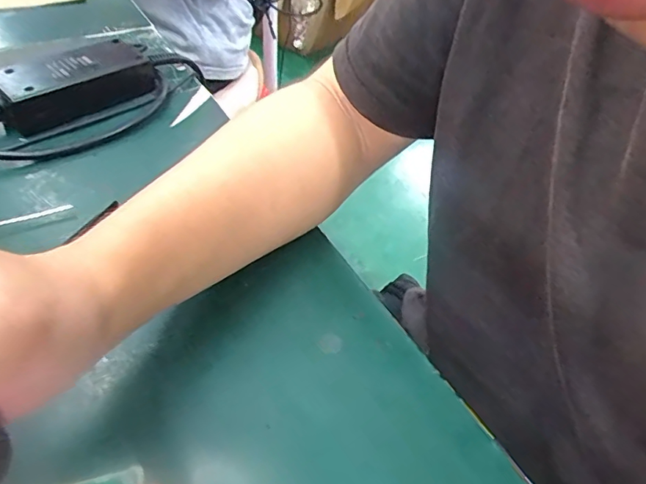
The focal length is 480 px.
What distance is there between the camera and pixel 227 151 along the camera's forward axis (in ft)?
0.806

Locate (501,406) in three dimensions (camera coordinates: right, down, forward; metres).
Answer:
(0.115, 0.107, 0.308)

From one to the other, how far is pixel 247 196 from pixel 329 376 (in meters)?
0.107

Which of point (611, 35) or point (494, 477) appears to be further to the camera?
point (494, 477)

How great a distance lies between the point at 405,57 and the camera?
0.934 ft

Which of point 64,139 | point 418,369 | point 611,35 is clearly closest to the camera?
point 611,35

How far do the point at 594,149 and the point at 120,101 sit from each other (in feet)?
1.189

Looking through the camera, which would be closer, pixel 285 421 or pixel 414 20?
pixel 285 421

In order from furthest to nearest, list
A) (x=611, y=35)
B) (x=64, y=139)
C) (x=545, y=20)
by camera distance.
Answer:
1. (x=64, y=139)
2. (x=545, y=20)
3. (x=611, y=35)

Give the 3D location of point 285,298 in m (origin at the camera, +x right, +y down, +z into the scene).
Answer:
(-0.023, 0.034, 0.291)

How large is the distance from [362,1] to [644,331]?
196.9 cm

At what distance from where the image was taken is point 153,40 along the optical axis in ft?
1.622

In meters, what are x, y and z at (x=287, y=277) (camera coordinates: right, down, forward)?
(-0.022, 0.022, 0.297)

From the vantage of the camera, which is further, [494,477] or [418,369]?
[418,369]

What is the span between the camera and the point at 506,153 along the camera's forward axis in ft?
0.866

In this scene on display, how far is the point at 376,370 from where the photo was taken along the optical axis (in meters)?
0.266

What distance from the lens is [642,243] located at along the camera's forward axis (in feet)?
0.690

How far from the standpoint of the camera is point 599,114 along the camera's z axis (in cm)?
21.4

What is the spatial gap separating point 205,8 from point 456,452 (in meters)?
0.756

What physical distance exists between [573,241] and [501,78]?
9.3cm

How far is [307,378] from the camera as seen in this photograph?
0.861 feet

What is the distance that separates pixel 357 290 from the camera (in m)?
0.300

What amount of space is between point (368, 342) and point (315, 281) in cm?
5.1
